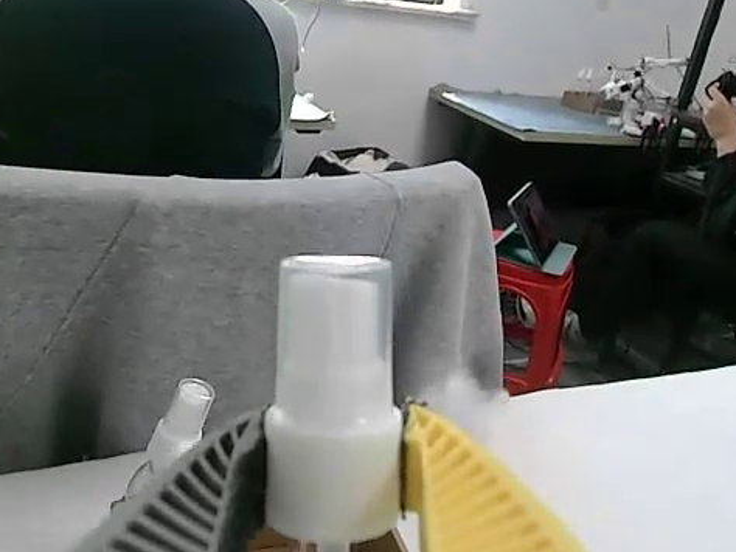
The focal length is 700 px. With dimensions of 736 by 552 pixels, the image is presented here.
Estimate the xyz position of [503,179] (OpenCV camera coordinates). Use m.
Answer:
(0.453, -0.324, 2.358)

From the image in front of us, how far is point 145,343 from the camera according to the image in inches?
18.87

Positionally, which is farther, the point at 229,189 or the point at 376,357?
the point at 229,189

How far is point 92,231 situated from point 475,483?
0.402 metres

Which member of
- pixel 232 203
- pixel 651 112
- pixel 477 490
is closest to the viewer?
pixel 477 490

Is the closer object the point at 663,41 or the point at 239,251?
the point at 239,251

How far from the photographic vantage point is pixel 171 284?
0.473 metres

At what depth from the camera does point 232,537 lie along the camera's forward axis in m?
0.095

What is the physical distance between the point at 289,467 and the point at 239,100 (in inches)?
28.56

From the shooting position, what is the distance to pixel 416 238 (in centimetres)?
56.7

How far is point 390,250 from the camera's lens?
55.9 centimetres

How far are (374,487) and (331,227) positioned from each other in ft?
1.341

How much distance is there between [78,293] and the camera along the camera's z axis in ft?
1.505

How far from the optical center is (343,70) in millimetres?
2300

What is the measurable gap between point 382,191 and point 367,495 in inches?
16.92

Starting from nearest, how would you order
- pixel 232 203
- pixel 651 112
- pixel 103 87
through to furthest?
1. pixel 232 203
2. pixel 103 87
3. pixel 651 112

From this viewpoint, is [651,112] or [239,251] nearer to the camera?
[239,251]

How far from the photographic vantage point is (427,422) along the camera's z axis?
12.1 cm

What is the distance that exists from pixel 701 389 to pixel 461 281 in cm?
30.2

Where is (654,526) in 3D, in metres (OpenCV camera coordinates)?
(0.215, 0.188, 0.534)

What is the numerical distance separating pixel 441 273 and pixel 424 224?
0.049 metres

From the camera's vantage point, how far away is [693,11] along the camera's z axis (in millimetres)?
2835

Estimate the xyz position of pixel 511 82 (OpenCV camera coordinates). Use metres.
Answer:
(0.529, -0.713, 2.612)
